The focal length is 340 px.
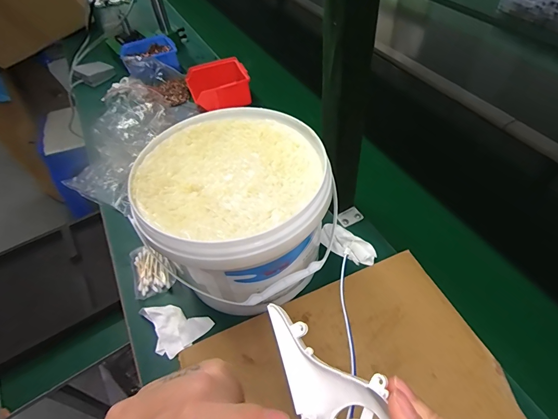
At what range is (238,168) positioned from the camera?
412 mm

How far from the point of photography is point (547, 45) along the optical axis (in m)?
1.030

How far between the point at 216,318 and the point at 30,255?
666 millimetres

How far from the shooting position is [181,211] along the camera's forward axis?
15.51 inches

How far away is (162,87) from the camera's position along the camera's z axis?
86.7cm

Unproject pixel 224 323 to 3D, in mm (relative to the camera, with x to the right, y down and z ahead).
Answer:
(-74, 157, 471)

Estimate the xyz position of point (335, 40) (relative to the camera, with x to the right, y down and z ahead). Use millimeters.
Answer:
(63, -186, 369)

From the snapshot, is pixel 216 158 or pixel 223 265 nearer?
pixel 223 265

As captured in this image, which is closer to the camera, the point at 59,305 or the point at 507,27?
the point at 59,305

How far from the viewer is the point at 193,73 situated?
0.849 metres

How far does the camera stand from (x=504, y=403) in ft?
1.212

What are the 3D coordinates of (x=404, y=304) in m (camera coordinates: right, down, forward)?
(0.171, 0.129, 0.451)

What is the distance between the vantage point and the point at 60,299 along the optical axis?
0.784m

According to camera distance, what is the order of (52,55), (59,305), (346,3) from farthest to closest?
(52,55) → (59,305) → (346,3)

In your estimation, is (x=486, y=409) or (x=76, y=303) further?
(x=76, y=303)

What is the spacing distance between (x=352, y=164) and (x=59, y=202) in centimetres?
178.0

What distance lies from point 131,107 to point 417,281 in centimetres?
65.2

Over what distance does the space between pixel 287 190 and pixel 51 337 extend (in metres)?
0.650

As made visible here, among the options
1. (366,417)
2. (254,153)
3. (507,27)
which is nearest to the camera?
(366,417)

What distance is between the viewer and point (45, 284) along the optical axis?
2.670 feet

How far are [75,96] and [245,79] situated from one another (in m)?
0.529

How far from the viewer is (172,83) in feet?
2.850

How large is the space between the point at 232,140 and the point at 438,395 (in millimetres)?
409
